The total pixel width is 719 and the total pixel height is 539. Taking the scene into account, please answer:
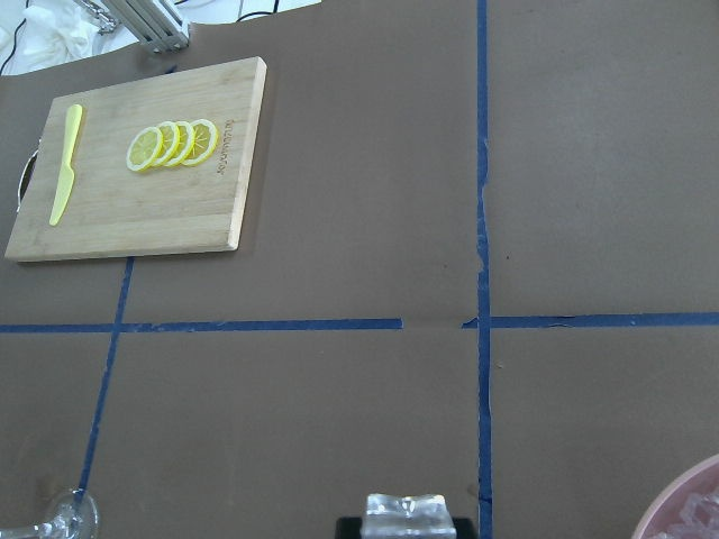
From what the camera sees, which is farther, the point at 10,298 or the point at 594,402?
the point at 10,298

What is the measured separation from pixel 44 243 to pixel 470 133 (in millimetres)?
517

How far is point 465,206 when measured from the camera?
48.1cm

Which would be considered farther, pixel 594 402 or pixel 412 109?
pixel 412 109

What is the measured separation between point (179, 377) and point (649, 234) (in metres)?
0.451

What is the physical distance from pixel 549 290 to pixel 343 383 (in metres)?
0.195

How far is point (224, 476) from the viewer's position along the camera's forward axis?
0.472 metres

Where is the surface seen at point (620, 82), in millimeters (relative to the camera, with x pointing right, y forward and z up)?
(235, 470, 168)

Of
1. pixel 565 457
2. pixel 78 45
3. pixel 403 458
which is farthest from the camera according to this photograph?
pixel 78 45

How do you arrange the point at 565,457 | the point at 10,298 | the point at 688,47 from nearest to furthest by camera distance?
the point at 565,457 → the point at 688,47 → the point at 10,298

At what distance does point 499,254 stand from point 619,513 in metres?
0.215

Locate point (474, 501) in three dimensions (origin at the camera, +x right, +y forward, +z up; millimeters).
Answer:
(87, 399, -179)

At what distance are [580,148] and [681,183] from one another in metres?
0.086

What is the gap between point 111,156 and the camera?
0.642 metres

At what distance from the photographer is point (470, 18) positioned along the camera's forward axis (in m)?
0.551

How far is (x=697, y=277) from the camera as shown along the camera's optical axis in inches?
15.68

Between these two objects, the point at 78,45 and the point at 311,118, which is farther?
the point at 78,45

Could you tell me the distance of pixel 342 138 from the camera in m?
0.555

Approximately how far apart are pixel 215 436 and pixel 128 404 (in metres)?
0.111

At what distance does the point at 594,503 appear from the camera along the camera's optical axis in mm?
372

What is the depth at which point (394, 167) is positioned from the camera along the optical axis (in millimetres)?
521

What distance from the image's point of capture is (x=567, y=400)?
0.400m

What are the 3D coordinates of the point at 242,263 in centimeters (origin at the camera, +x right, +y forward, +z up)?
(-12.4, 54.3, 0.5)
